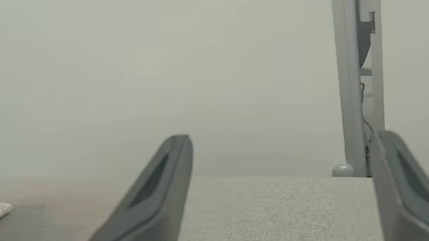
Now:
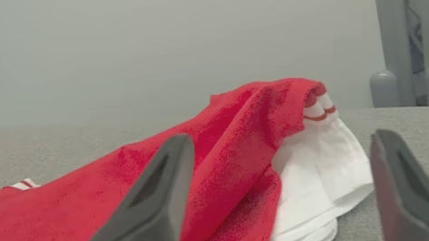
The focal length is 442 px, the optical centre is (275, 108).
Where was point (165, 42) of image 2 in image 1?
[170, 125]
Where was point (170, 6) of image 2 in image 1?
[181, 97]
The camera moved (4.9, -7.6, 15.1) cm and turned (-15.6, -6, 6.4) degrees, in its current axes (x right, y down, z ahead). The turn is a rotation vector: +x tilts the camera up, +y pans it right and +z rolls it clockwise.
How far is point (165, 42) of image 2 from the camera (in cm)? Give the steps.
Match in image 1: (170, 125)
Lens distortion: small
Without the rotation = (170, 125) rotated by (15.6, 6, -6.4) degrees = (212, 13)
Parallax in x = 212 - 165 = 47 px
Pixels from centre = 212 - 275 = -63 px
Depth = (focal length × move right - pixels from centre × move ahead) / parallax = (442 × 4.9 - (-63) × 15.1) / 47 = (2165.8 - (-951.3)) / 47 = 3117.1 / 47 = 66.3 cm
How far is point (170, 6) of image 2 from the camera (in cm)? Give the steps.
Match in image 1: (181, 97)
Lens distortion: small
Without the rotation = (181, 97) rotated by (15.6, 6, -6.4) degrees = (218, -17)
Parallax in x = 218 - 170 = 48 px
Pixels from centre = 218 - 275 = -57 px
Depth = (focal length × move right - pixels from centre × move ahead) / parallax = (442 × 4.9 - (-57) × 15.1) / 48 = (2165.8 - (-860.7)) / 48 = 3026.5 / 48 = 63.1 cm
